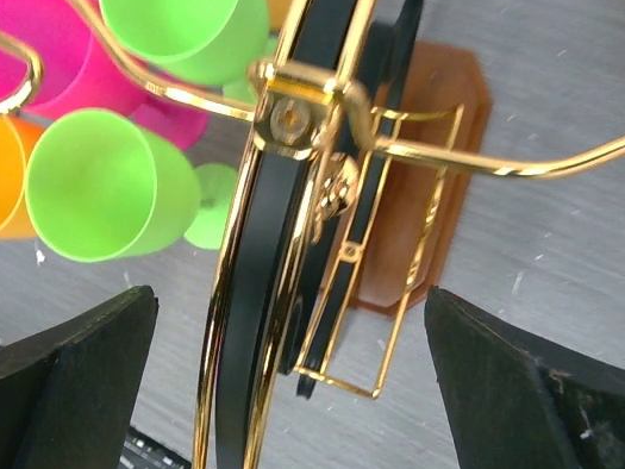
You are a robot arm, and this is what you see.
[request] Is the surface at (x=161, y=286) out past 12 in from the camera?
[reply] yes
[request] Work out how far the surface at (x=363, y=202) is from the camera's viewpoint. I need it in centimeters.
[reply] ~35.7 cm
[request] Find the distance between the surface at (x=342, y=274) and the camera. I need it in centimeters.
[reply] ~34.7 cm
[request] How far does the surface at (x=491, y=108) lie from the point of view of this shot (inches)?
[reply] ~14.2 in
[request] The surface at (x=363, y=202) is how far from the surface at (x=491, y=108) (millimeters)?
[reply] ~121 mm
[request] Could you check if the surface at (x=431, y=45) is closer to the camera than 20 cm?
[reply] no
